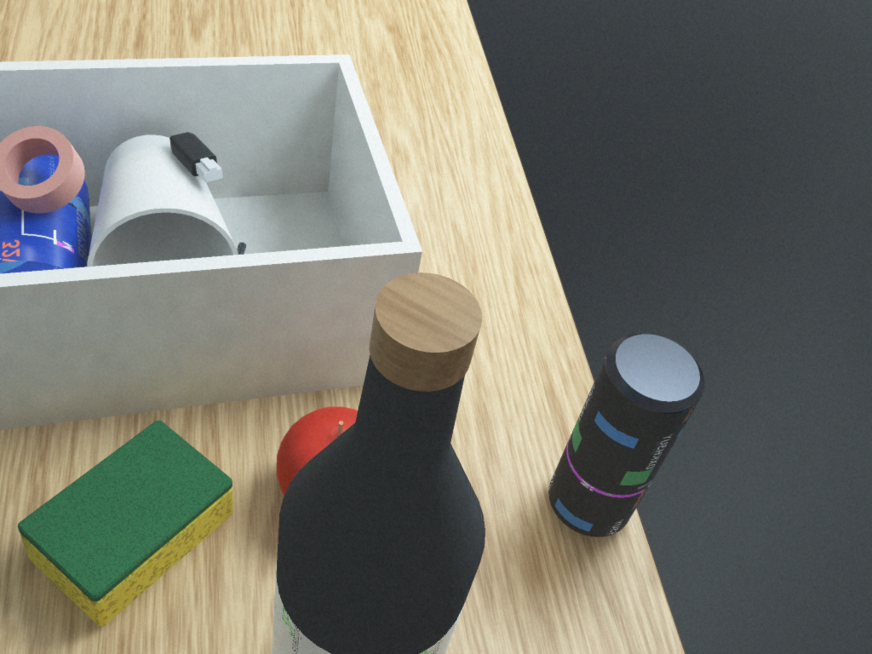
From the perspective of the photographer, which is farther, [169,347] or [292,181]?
[292,181]

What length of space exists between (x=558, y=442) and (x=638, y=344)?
13.7 cm

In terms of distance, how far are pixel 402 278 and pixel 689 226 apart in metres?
2.010

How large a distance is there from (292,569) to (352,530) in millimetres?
35

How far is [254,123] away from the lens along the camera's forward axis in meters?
0.675

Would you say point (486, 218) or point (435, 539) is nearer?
point (435, 539)

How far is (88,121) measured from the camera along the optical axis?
2.094 feet

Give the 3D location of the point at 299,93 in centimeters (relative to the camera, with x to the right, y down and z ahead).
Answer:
(-9.7, -16.5, 66.6)

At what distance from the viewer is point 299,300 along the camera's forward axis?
21.44 inches

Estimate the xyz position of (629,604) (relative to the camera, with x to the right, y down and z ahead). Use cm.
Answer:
(11.2, 16.0, 54.6)

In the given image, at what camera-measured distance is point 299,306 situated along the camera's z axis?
1.801 ft

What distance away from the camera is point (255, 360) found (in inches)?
22.63

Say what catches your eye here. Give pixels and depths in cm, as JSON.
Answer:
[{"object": "can", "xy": [624, 433], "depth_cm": 49.4}]

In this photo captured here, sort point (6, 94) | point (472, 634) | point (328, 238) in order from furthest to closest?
1. point (328, 238)
2. point (6, 94)
3. point (472, 634)

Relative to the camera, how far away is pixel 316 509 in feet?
1.043

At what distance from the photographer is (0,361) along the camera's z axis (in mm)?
517

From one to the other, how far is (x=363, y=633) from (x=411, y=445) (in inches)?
3.41

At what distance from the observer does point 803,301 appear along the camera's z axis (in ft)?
6.768
